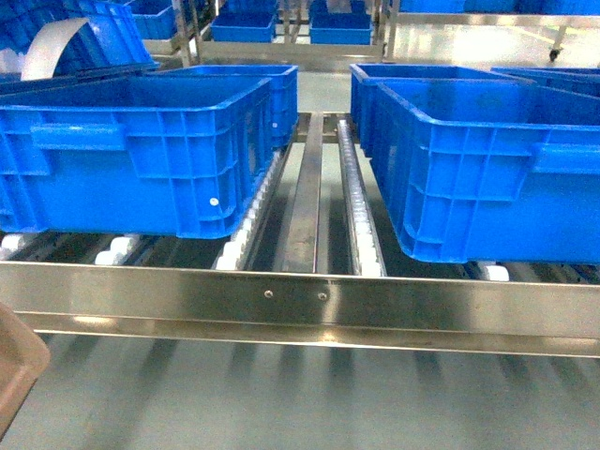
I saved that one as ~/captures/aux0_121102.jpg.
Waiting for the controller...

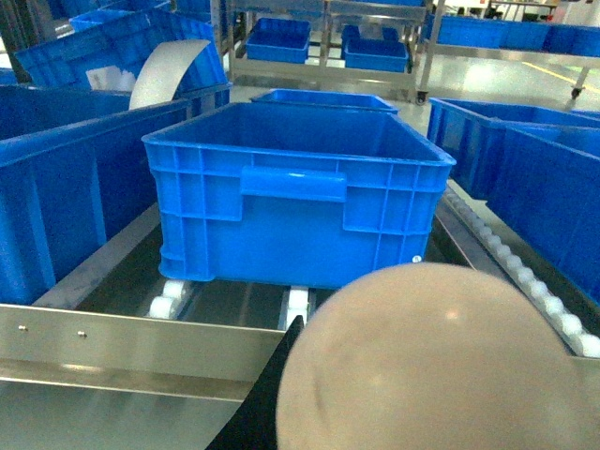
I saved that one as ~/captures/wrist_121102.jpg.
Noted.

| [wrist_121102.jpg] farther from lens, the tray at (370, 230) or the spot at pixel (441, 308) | The tray at (370, 230) |
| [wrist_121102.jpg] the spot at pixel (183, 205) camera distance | 0.40 m |
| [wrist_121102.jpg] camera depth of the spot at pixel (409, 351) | 0.08 m |
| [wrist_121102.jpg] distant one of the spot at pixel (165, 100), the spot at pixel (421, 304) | The spot at pixel (165, 100) |
